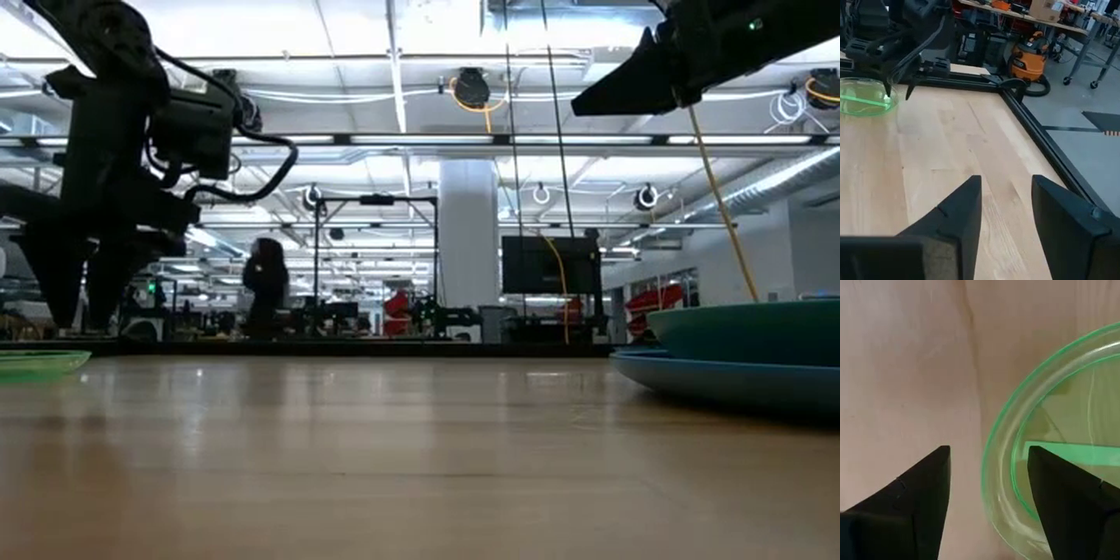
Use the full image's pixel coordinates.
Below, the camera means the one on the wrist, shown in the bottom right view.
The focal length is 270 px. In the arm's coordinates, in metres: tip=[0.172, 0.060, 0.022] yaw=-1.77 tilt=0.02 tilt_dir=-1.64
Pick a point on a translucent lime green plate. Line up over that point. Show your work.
Translucent lime green plate: at (1115, 429)
Going straight down, the gripper lands at: (987, 428)
Offset right in the image ≈ 0.070 m
Offset up in the image ≈ -0.001 m
Image right, in the arm's axes = (cos(yaw), sin(yaw)) = (cos(-1.77), sin(-1.77)) = (-0.198, -0.980)
Image up, in the arm's axes = (-sin(yaw), cos(yaw)) = (0.980, -0.198)
Move = offset right · image right + offset up · image up = 0.070 · (-0.198, -0.980) + (-0.001) · (0.980, -0.198) = (-0.015, -0.068) m
Target = tip + move = (0.172, 0.060) + (-0.015, -0.068) = (0.157, -0.008) m
Distance to move = √((-0.015)² + (-0.068)²) = 0.070 m
Lined up before moving (within 0.02 m)? 0.070 ≥ 0.02, so no
